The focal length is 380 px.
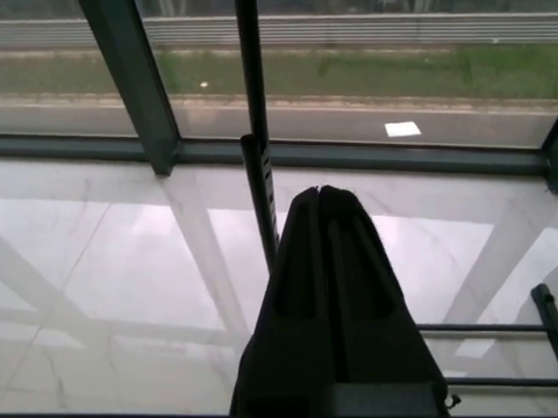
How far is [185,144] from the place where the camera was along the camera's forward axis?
5.265 ft

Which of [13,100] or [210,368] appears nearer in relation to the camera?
[210,368]

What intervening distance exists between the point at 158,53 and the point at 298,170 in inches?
25.88

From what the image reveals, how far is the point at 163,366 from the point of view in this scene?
3.439 ft

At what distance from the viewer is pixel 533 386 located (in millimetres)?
933

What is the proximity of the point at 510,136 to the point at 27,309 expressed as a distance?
177.4cm

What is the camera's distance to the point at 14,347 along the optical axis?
1.112 m

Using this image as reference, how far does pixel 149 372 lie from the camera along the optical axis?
1041 mm

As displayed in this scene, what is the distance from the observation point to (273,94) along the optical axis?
140.2 centimetres

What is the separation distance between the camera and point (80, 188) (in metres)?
1.520

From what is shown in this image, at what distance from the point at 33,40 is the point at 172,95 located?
487mm

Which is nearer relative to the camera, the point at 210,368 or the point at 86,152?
the point at 210,368

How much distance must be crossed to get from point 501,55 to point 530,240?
60.7 centimetres

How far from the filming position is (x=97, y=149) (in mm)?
1600

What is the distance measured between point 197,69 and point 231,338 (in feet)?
3.046

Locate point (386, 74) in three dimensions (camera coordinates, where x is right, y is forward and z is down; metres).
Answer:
(0.364, 1.279, -0.454)

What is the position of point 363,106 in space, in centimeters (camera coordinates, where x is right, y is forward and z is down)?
(31.0, 139.6, -37.8)

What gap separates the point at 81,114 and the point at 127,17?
55.3 cm

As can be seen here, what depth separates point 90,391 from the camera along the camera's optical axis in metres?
1.019

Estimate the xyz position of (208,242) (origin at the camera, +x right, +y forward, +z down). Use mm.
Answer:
(-243, 1322, 115)
